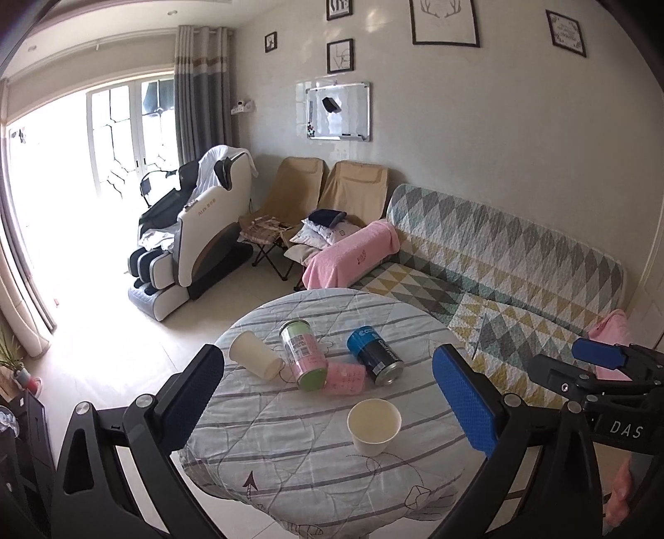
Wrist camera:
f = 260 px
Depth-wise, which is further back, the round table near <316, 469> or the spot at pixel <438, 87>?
the spot at pixel <438, 87>
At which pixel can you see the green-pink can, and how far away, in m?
<302, 360>, 0.417 m
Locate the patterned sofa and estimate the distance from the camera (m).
<498, 265>, 1.117 m
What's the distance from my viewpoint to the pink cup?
0.396 m
